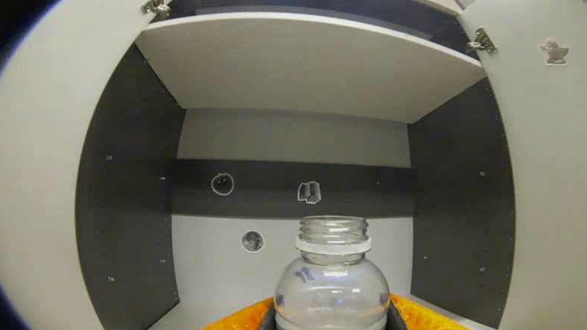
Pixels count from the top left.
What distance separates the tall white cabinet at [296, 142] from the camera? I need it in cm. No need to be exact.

approximately 44 centimeters

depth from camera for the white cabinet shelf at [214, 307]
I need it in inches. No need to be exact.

approximately 14 inches

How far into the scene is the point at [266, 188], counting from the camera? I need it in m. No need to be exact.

approximately 0.42 meters

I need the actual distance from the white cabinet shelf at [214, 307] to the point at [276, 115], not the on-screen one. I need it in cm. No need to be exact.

approximately 43 centimeters

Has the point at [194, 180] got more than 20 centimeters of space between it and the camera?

yes

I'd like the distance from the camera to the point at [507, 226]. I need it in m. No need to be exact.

approximately 0.19 meters

